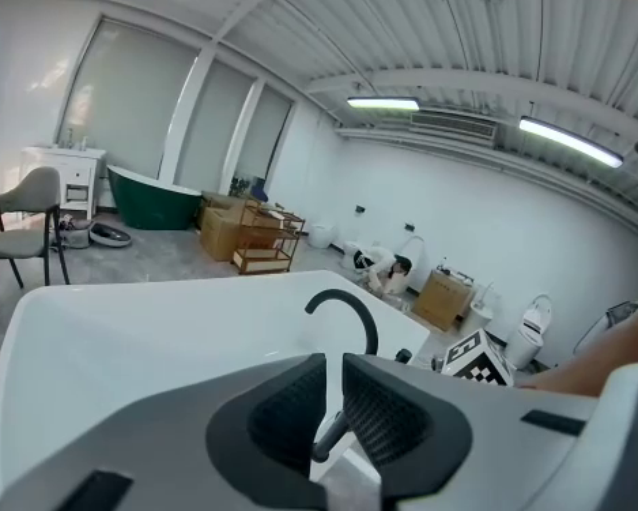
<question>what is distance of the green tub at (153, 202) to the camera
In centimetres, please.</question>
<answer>around 213.2 cm</answer>
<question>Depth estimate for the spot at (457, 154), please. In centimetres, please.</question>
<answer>around 287.5 cm</answer>
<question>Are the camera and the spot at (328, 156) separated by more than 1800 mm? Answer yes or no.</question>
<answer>yes</answer>
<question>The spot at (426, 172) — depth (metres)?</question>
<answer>around 3.326 m</answer>
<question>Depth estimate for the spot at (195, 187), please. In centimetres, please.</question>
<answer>around 311.8 cm</answer>
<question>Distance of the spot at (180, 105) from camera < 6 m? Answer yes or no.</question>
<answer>yes</answer>
